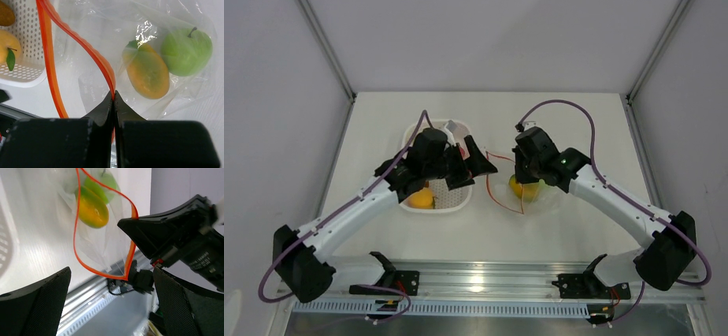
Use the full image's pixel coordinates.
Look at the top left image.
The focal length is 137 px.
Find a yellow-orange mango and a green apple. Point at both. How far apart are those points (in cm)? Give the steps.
Yellow-orange mango: pixel (147, 72), depth ≈ 26.5 cm
Green apple: pixel (187, 52), depth ≈ 25.9 cm
Offset across the image ≈ 8.6 cm
Depth offset = 26.5 − 25.9 = 0.6 cm
Straight-line distance = √(offset across the image² + depth offset²) = √(8.6² + 0.6²) = 8.6 cm
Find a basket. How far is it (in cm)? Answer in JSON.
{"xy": [24, 73], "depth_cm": 32.8}
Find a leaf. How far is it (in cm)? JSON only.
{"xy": [10, 61], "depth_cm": 31.3}
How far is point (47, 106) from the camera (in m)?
0.382
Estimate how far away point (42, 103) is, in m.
0.384
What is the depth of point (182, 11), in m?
0.276
